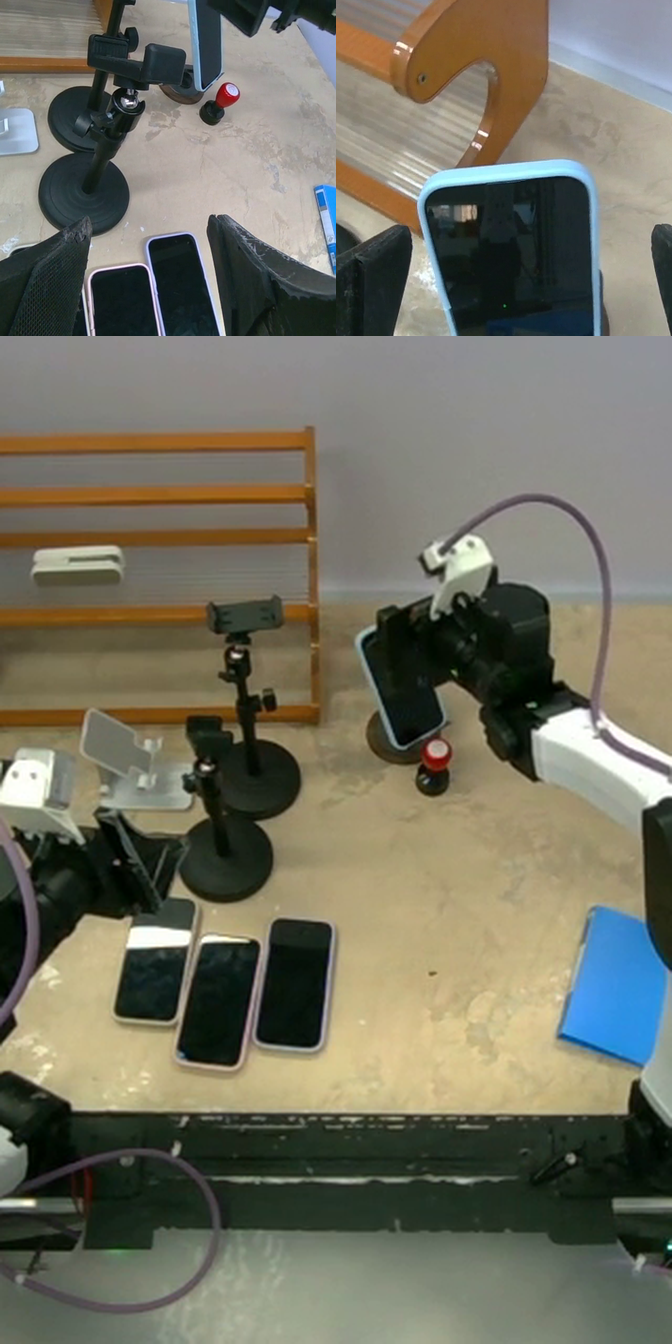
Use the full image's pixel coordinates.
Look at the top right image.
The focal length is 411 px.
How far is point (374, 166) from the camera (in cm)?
36.4
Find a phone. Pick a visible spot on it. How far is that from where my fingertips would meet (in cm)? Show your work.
Where the fingertips would meet: pixel (531, 231), depth: about 15.0 cm
Phone: pixel (516, 287), depth: about 19.4 cm
Forward = object depth - fingertip depth = 19.4 - 15.0 = 4.4 cm
Right of the fingertips: about -0.8 cm
Down from the fingertips: about 3.1 cm
Total distance = sqrt(forward^2 + right^2 + down^2) = sqrt(4.4^2 + (-0.8)^2 + 3.1^2) = 5.4 cm
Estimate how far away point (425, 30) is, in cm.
19.8
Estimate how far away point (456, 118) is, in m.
0.383
